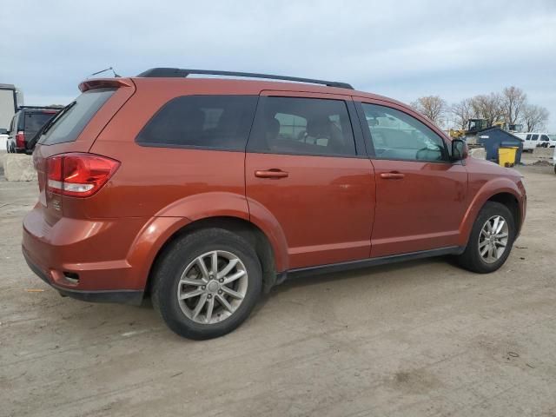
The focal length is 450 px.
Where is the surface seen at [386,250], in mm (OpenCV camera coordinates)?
(956, 372, 3996)

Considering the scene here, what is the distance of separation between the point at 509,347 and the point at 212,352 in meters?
2.07

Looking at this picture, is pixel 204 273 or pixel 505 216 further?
pixel 505 216

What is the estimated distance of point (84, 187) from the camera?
2744 millimetres

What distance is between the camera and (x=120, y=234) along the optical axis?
2.82 meters

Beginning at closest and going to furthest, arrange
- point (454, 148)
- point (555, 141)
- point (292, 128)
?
point (292, 128), point (454, 148), point (555, 141)

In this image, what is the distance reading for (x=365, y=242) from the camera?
3855 millimetres

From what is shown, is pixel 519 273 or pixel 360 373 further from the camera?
pixel 519 273

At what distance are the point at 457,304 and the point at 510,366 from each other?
40.6 inches

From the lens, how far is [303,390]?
8.71 ft

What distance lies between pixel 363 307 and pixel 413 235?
83 centimetres

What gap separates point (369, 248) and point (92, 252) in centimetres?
222

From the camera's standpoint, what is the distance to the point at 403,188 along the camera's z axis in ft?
12.9

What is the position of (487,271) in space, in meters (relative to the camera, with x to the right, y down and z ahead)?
(2.20, 0.66, 4.75)

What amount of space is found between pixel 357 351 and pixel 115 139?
2.13 m

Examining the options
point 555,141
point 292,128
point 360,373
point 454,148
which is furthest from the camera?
point 555,141

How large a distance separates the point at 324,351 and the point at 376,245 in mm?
1182

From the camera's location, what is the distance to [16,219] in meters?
7.30

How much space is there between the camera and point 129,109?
116 inches

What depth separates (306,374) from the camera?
9.23 ft

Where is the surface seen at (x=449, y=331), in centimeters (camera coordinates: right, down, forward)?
(129, 93, 341)

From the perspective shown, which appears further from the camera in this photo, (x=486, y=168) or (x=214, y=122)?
(x=486, y=168)

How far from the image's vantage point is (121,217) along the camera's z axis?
2.81m
